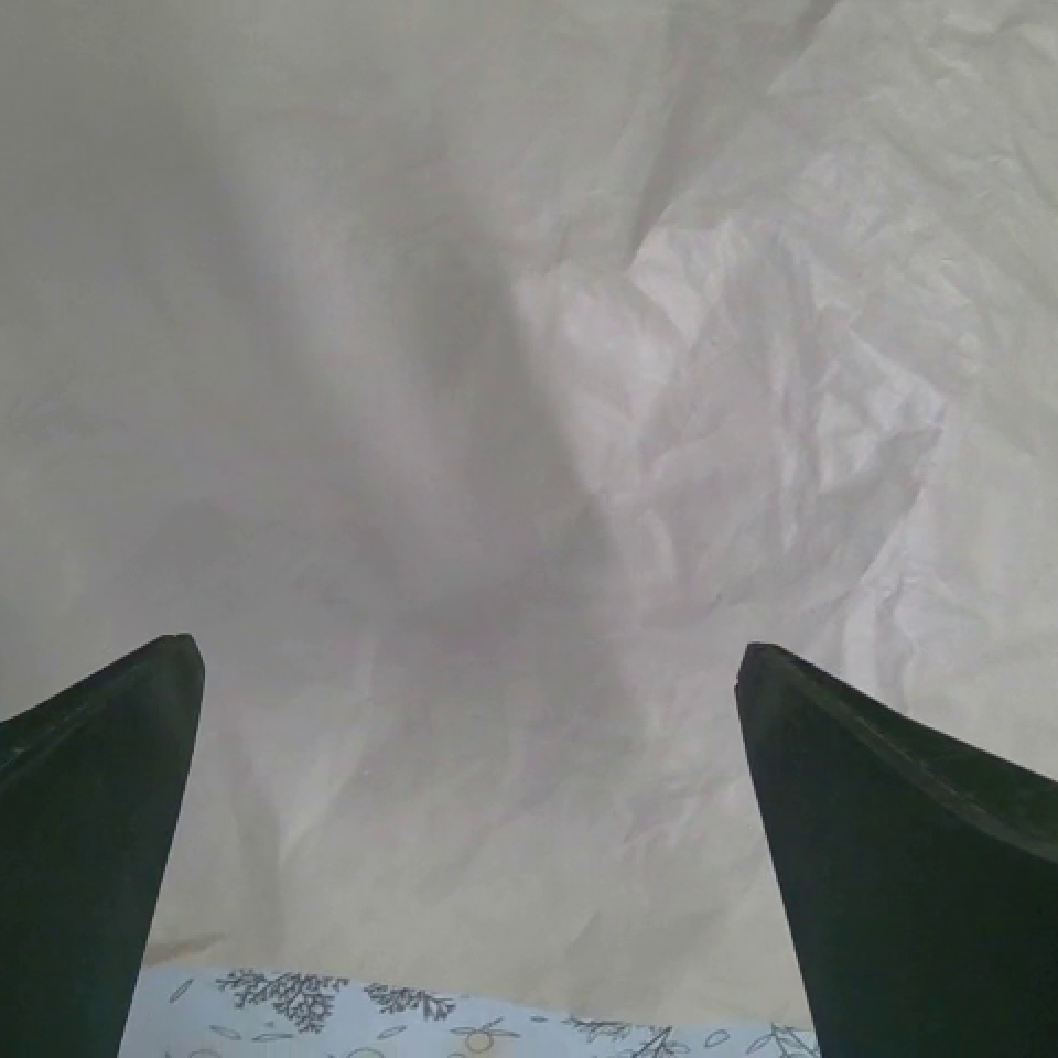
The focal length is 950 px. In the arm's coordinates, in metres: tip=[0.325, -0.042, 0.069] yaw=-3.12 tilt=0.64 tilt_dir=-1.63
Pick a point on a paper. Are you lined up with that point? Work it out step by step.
Paper: at (556, 342)
Spot straight below the gripper: (460, 561)
Error right in the image ≈ 0.020 m
Error up in the image ≈ 0.048 m
Image right, in the arm's axes = (cos(yaw), sin(yaw)) = (cos(-3.12), sin(-3.12)) = (-1.000, -0.022)
Image up, in the arm's axes = (-sin(yaw), cos(yaw)) = (0.022, -1.000)
Move = error right · image right + error up · image up = 0.020 · (-1.000, -0.022) + 0.048 · (0.022, -1.000) = (-0.019, -0.048) m
Target = tip + move = (0.325, -0.042) + (-0.019, -0.048) = (0.306, -0.090) m
Distance to move = √((-0.019)² + (-0.048)²) = 0.052 m
Lined up (within 0.02 m)? 0.052 ≥ 0.02, so no
